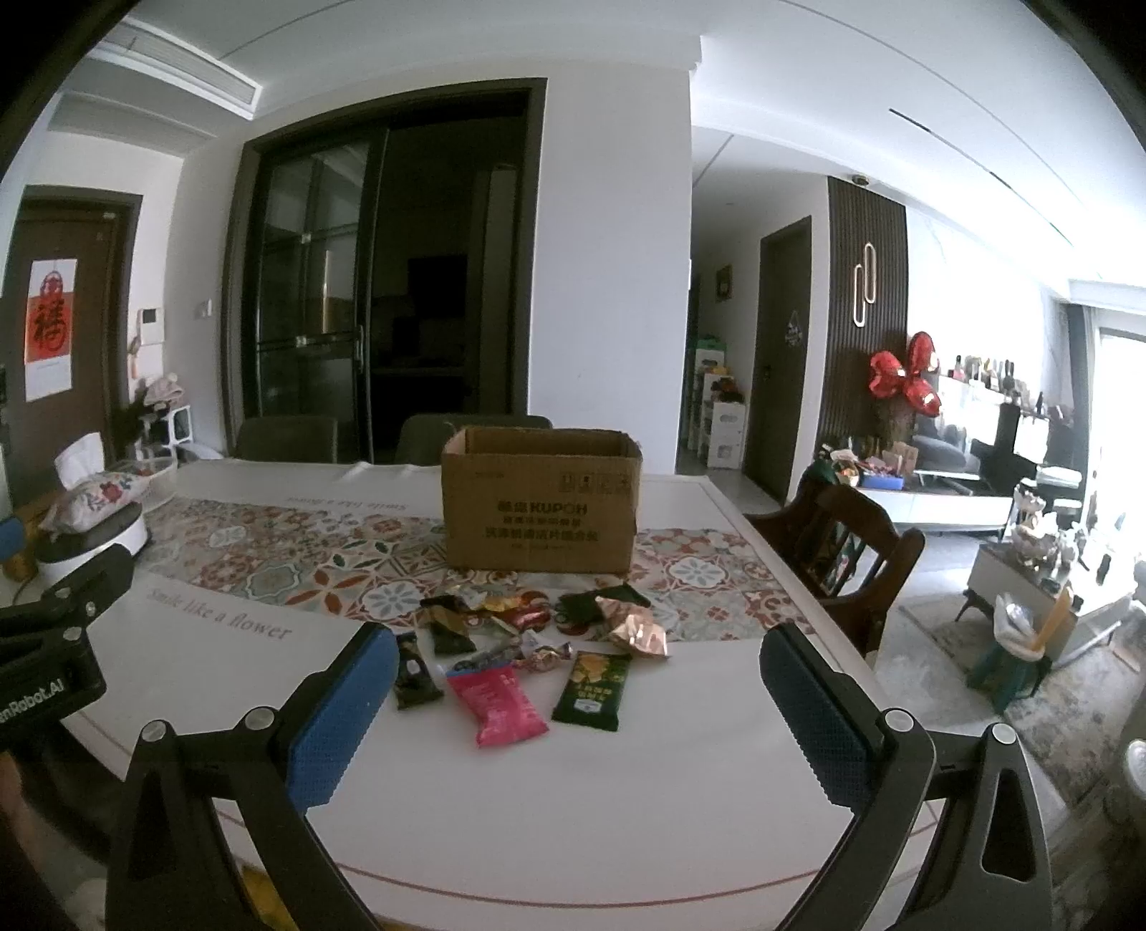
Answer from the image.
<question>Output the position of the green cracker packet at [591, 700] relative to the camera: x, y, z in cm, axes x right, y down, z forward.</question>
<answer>[0.9, 16.3, 32.3]</answer>
